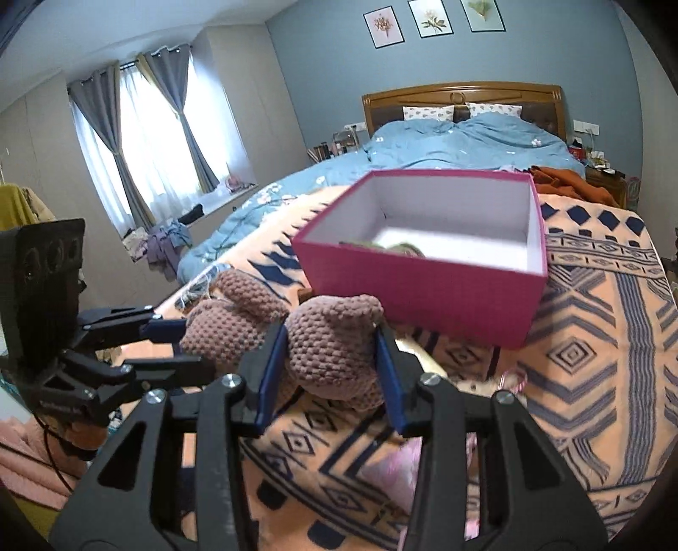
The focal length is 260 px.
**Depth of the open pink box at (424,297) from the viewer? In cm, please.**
~25.0 centimetres

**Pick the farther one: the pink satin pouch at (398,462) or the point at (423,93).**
the point at (423,93)

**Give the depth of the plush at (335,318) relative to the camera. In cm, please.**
~10.6 centimetres

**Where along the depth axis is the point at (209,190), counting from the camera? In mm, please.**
~2351 millimetres

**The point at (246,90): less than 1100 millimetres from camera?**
no

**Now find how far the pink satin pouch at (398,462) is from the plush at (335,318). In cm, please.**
~13.4 centimetres

